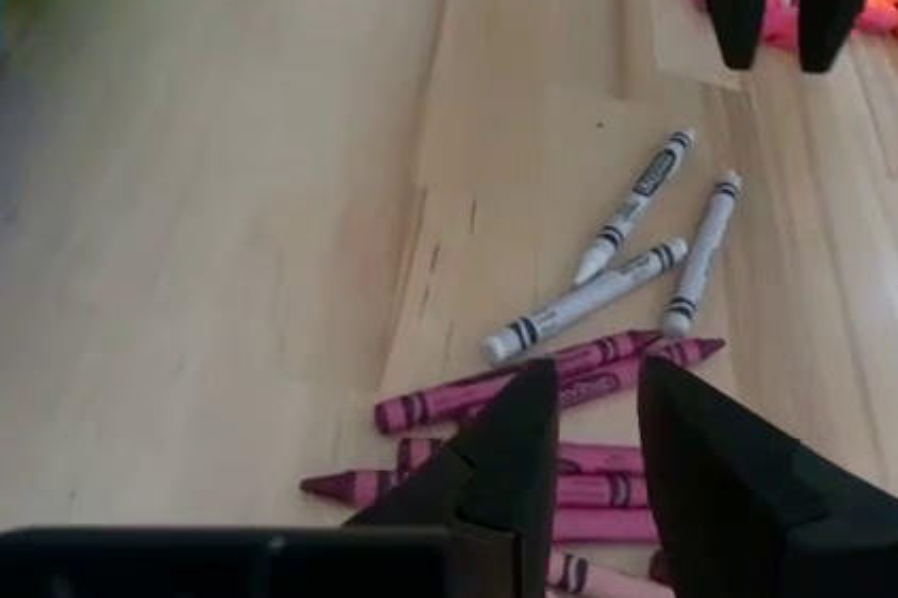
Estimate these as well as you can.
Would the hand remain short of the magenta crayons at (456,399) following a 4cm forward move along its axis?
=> Yes
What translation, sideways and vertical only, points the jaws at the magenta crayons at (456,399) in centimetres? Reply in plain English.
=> 3cm left and 4cm down to line up with the magenta crayons at (456,399).
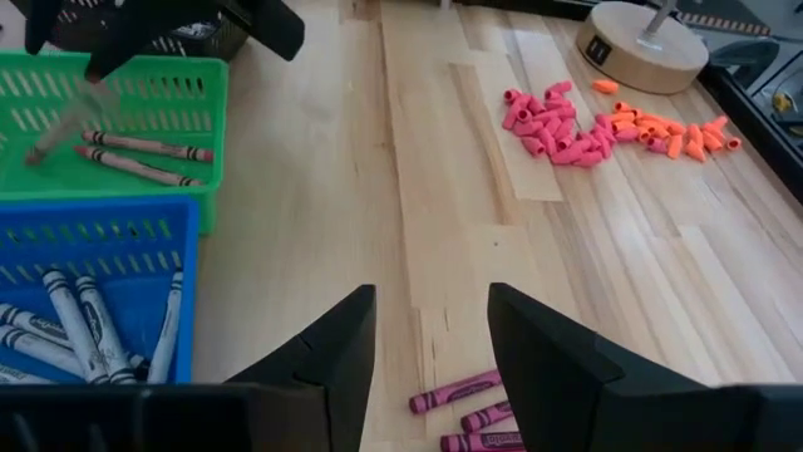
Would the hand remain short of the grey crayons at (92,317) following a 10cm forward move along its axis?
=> No
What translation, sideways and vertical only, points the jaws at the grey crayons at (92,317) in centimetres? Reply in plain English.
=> 16cm left and 5cm down to line up with the grey crayons at (92,317).
